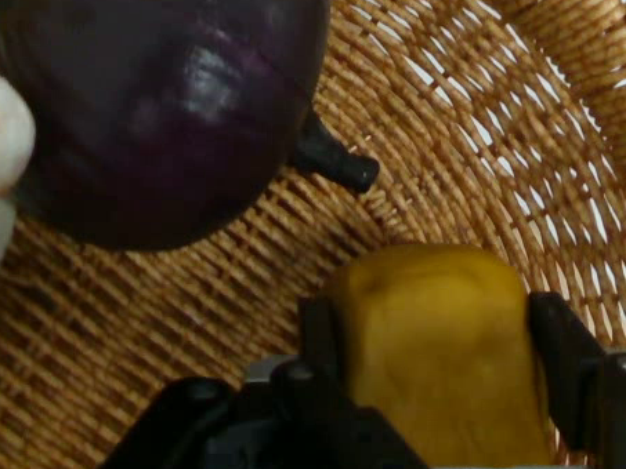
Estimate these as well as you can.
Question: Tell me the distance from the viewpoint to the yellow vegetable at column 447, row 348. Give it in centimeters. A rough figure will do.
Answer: about 17 cm

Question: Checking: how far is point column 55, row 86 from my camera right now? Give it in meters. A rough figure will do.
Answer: about 0.14 m

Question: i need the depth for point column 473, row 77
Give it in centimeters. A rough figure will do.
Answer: about 22 cm

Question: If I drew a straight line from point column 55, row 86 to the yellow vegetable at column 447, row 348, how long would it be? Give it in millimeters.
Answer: about 92 mm

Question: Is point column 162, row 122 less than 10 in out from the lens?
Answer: yes

